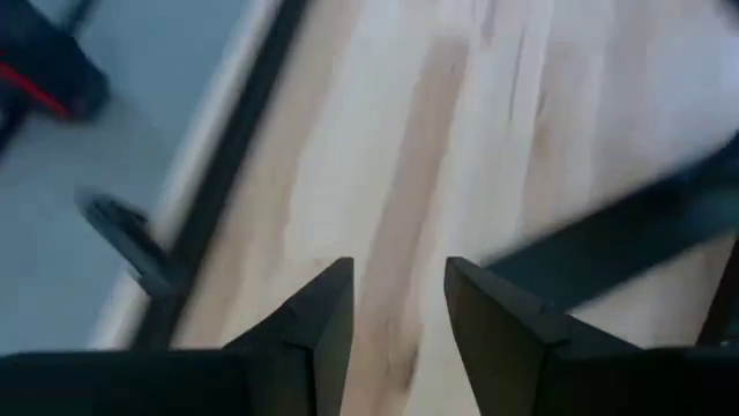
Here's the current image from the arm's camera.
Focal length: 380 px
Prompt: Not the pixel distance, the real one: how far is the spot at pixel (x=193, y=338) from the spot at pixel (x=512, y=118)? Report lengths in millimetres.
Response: Best guess: 268 mm.

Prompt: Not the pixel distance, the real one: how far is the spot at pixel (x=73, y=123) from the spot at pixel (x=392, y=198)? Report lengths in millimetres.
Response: Best guess: 1141 mm.

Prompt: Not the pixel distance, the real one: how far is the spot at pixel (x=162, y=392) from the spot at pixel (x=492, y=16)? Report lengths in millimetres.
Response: Best guess: 352 mm.

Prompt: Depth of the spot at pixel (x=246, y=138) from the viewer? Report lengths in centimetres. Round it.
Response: Its depth is about 27 cm.

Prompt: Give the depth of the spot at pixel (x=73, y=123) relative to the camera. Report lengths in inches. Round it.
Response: The camera is 40 in from the spot at pixel (x=73, y=123).

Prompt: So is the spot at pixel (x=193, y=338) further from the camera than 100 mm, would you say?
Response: Yes

